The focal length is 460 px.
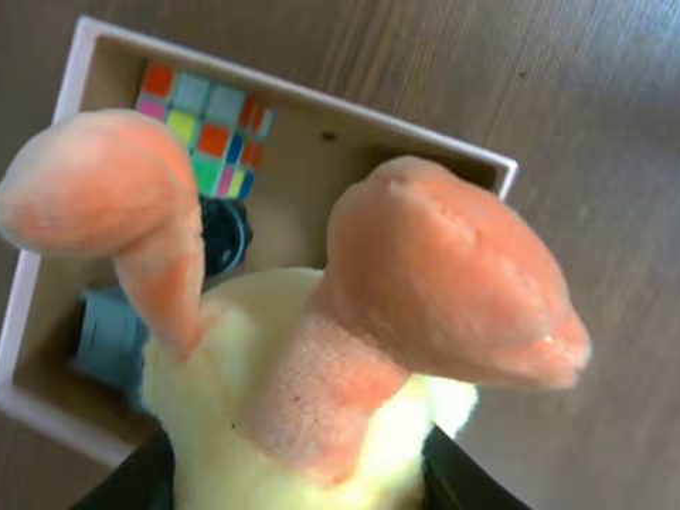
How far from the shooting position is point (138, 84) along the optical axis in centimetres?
23.0

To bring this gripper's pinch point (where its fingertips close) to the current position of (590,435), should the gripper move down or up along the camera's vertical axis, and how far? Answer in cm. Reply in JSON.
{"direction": "down", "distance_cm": 7.4}

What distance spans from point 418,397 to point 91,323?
0.223m

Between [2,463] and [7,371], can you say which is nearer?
[7,371]

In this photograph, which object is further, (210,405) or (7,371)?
(7,371)

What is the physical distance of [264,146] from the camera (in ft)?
0.949

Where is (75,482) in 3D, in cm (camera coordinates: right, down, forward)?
(-20.4, 17.6, 33.7)

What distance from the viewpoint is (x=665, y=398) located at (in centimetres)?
27.6

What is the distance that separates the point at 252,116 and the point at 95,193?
8.09 inches

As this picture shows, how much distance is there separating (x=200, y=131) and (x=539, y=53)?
190mm

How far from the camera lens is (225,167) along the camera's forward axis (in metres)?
0.243

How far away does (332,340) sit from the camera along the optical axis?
6.8 cm

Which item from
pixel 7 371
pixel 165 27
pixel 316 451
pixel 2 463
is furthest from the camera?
pixel 2 463

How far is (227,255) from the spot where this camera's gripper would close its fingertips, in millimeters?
181

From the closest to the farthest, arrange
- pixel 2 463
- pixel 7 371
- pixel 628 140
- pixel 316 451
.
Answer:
pixel 316 451
pixel 7 371
pixel 628 140
pixel 2 463

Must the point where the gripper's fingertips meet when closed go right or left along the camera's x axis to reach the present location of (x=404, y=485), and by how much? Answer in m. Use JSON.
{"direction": "right", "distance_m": 0.019}

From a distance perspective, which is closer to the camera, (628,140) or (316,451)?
(316,451)

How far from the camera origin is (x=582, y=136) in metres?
0.264

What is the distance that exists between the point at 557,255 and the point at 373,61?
15.5 centimetres

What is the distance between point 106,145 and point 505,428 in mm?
289

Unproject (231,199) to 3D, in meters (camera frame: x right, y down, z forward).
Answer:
(-0.064, -0.033, 0.265)

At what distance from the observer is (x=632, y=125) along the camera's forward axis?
0.260m

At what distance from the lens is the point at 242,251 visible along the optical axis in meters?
0.275

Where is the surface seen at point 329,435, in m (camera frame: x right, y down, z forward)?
(-0.002, 0.027, 0.068)

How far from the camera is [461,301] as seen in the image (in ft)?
0.204

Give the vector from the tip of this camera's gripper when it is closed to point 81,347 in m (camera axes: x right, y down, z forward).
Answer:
(-0.136, 0.018, 0.151)

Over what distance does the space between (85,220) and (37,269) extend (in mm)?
178
